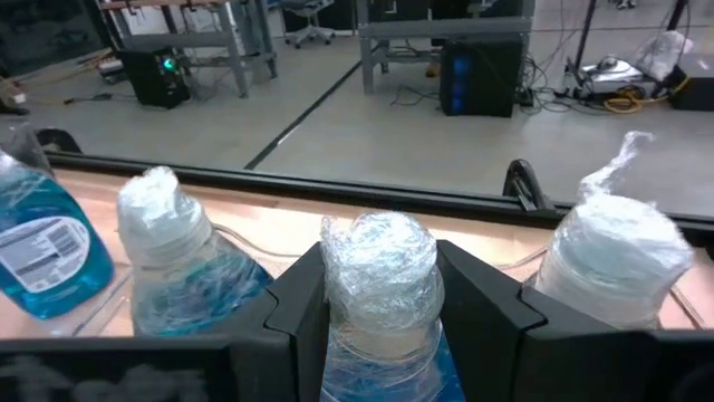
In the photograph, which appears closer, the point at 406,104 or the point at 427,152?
the point at 427,152

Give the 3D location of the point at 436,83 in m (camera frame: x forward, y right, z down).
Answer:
(3.059, 0.693, -0.969)

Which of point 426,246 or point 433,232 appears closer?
point 426,246

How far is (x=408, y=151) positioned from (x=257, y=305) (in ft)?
7.106

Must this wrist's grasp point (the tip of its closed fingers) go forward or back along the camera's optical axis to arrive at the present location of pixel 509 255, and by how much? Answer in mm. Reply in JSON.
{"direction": "forward", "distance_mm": 201}

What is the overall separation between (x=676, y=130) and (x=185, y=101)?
3647mm

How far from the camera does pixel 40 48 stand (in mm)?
4054

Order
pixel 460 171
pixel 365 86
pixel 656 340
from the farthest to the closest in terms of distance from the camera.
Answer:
pixel 365 86
pixel 460 171
pixel 656 340

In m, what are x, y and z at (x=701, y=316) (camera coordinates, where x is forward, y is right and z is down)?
(0.246, 0.237, 0.081)

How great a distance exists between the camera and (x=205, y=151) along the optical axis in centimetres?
240.9

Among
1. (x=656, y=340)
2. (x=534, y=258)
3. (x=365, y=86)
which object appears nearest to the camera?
(x=656, y=340)

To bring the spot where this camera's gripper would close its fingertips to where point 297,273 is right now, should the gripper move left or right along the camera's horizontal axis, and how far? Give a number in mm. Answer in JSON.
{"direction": "left", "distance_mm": 23}

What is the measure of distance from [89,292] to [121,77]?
451.6 cm

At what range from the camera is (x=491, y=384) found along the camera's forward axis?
0.234 feet

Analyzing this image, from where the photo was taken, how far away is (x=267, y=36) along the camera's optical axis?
11.154 ft

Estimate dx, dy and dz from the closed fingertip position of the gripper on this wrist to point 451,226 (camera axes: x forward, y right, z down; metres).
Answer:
(0.240, 0.082, 0.008)

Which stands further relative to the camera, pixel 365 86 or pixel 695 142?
pixel 365 86

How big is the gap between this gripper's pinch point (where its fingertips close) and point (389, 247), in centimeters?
1.3

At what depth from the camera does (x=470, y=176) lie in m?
1.918

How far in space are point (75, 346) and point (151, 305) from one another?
0.377 feet

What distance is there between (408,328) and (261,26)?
3721 millimetres

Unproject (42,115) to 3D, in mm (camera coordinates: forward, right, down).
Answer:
(3267, -2834, -749)

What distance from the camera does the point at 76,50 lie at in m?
4.380

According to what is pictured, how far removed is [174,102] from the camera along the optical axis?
313.0 centimetres

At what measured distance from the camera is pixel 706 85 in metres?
2.283

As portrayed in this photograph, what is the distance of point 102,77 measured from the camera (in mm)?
4089

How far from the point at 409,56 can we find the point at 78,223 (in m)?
2.970
